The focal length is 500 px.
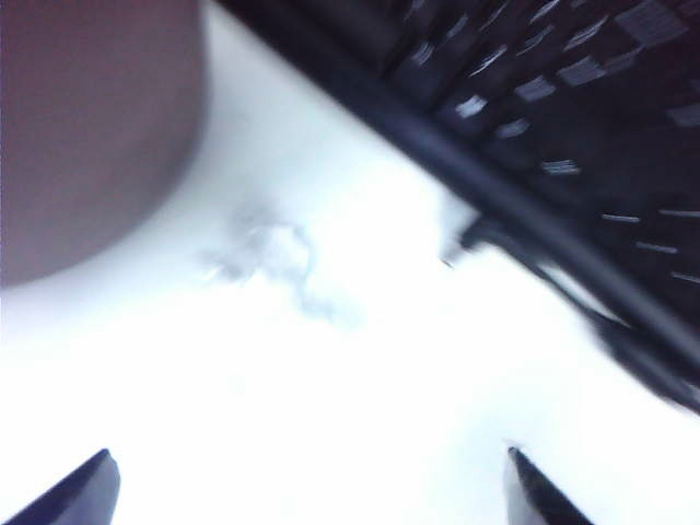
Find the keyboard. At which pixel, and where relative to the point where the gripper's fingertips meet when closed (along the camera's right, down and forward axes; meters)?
(569,120), offset (0.094, -0.093, 0.104)

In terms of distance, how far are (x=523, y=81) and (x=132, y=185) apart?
154 millimetres

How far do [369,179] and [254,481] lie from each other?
0.125 metres

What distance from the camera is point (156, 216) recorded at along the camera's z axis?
0.192 m

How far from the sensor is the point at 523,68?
0.201 m

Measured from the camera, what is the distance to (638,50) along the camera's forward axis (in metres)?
0.205

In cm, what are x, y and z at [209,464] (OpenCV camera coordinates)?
(-5.3, 7.3, 17.9)

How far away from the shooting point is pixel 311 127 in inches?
8.25

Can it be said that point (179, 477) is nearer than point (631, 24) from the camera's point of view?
Yes

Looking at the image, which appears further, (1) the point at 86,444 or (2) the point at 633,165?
(2) the point at 633,165

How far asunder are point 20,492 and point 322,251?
0.134 meters

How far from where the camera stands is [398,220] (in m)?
0.208

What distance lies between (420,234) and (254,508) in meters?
0.121

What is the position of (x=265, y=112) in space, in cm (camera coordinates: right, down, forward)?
(-3.8, -6.2, 20.8)

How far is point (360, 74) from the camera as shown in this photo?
0.653 ft

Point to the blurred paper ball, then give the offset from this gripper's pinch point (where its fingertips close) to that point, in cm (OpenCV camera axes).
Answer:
[273,257], offset (-2.4, -3.8, 10.1)

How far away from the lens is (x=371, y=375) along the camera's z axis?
19.4 cm

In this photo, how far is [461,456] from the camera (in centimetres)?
19.3
